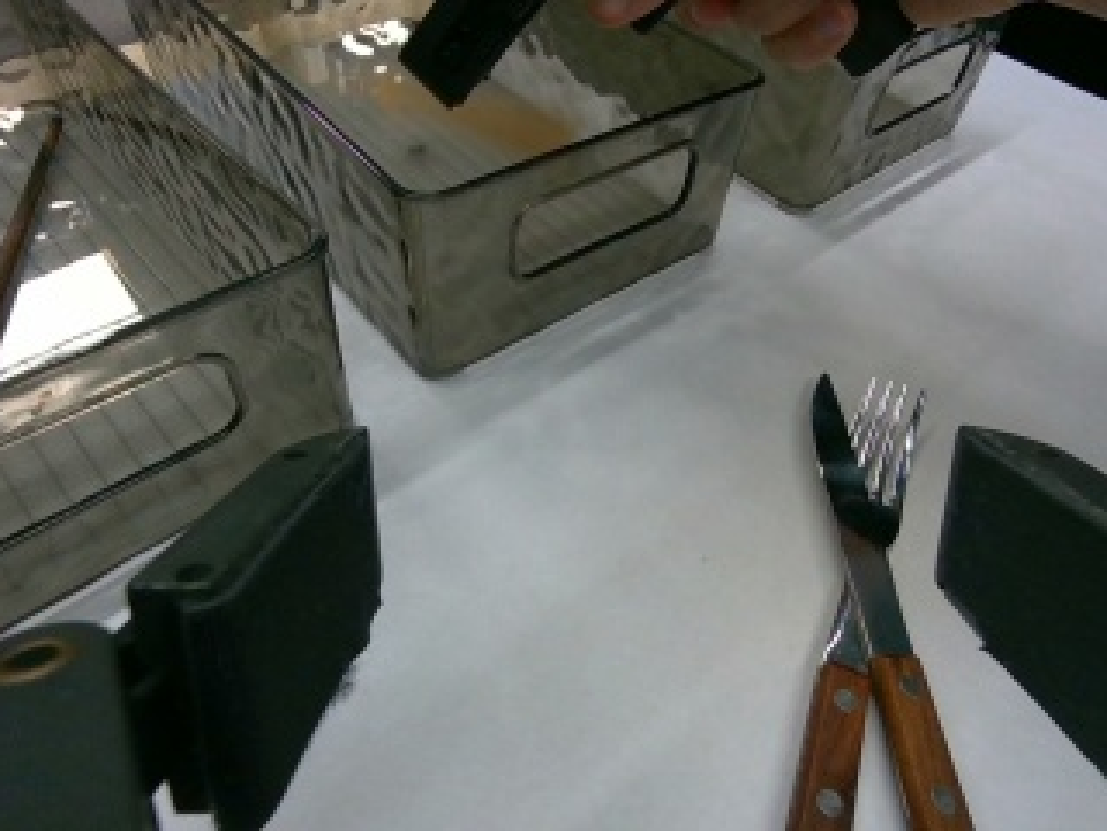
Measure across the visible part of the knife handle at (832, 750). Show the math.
Physical span ~ 1.4 cm
Edge pixels: (805, 745), (859, 755)
Apparent span = sqrt((859 - 805)**2 + (755 - 745)**2) = 55 px
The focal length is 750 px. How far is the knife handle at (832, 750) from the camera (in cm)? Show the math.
Distance = focal length * physical span / apparent span = 750 * 1.4 / 55 = 19.1 cm
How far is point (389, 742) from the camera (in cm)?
18.6
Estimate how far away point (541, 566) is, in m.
0.221
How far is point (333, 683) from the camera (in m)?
0.083
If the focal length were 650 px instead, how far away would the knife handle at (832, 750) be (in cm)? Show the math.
Distance = focal length * physical span / apparent span = 650 * 1.4 / 55 = 16.5 cm
